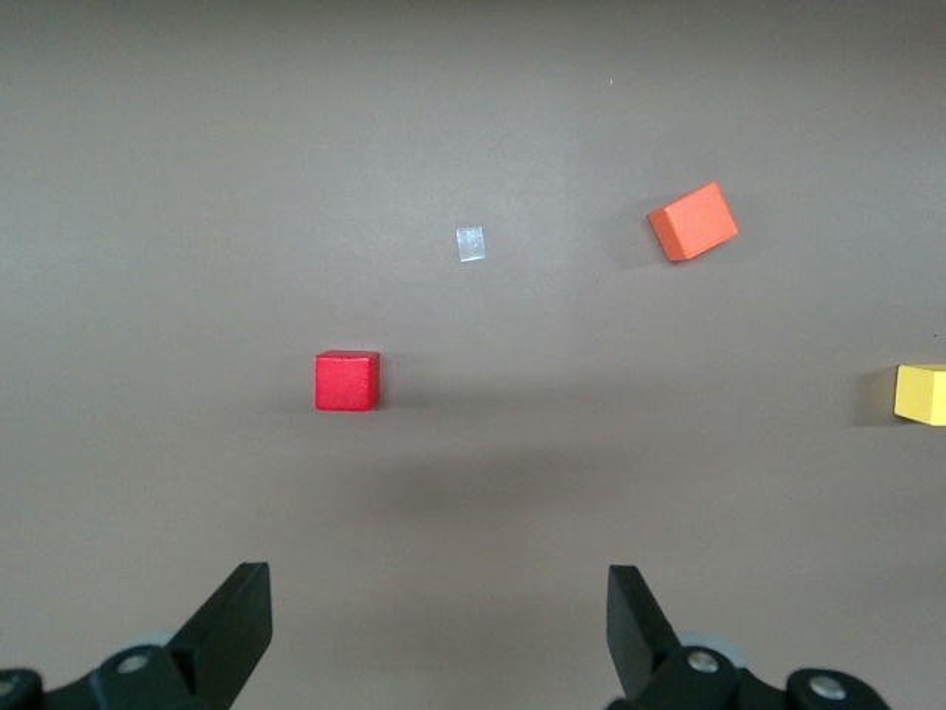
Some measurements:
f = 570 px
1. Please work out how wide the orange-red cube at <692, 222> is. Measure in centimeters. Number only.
6.3
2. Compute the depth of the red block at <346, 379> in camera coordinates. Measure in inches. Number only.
19.4
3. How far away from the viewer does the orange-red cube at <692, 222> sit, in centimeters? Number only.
47.8
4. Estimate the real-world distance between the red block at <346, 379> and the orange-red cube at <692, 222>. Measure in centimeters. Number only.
32.1
